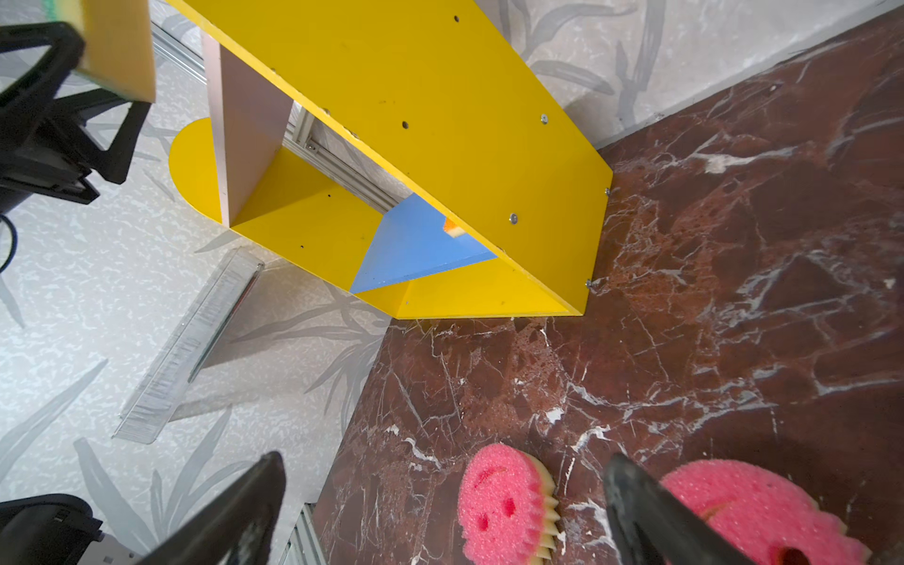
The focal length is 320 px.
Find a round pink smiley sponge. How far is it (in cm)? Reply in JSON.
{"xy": [506, 503], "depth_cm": 30.4}
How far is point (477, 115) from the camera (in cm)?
30.4
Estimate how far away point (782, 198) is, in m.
0.266
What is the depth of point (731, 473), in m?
0.192
